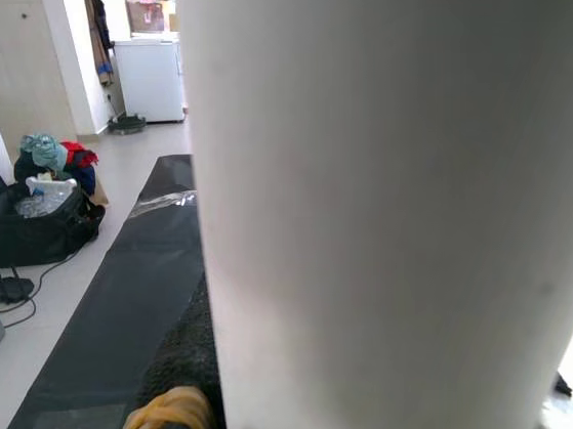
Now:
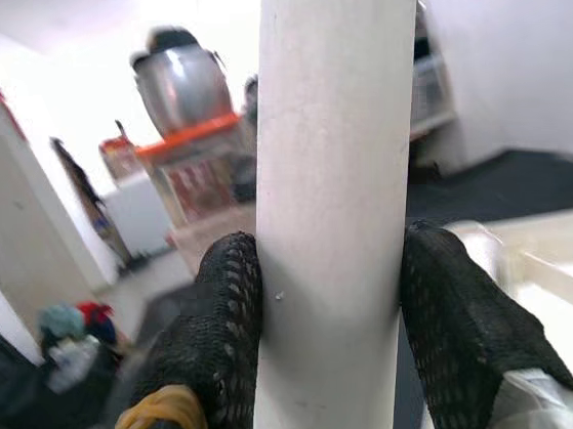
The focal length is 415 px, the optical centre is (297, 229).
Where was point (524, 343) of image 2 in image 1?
on the gripper
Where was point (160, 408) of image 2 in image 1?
on the gripper
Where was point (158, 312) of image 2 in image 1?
[167, 174]
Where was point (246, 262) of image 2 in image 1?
on the gripper
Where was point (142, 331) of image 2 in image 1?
[149, 186]
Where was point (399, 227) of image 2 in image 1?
moved
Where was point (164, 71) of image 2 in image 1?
out of view
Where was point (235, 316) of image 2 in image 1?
on the gripper
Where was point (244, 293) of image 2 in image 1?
on the gripper
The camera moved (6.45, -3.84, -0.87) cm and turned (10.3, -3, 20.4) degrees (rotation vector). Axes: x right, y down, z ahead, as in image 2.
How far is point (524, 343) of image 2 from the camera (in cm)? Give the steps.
Same point in image 1: it moves with the camera, so can't triangulate
Depth ≈ 6.0 cm
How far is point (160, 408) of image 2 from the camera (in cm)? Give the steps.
Same point in image 1: it moves with the camera, so can't triangulate
Depth ≈ 5.5 cm
